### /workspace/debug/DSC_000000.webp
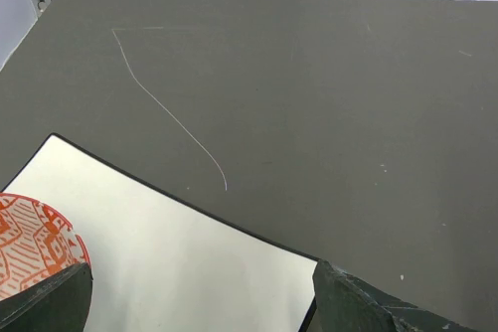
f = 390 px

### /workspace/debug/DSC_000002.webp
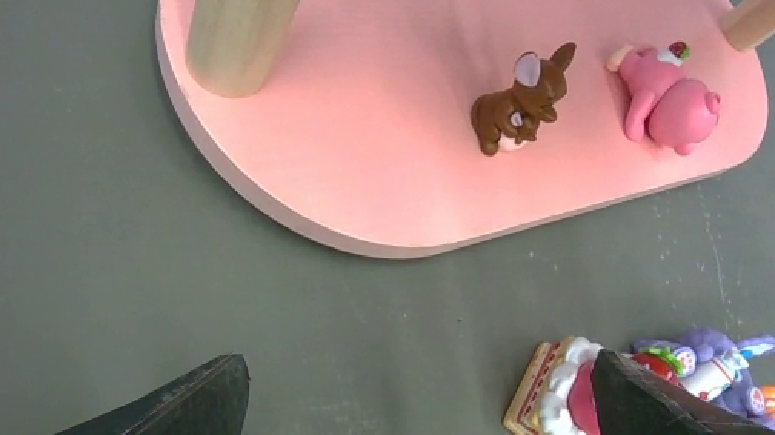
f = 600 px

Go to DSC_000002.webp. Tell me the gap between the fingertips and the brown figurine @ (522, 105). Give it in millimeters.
approximately 146 millimetres
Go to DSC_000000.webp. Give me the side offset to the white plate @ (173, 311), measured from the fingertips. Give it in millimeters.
15 millimetres left
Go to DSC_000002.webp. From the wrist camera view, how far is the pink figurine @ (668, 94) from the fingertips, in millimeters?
approximately 240 millimetres
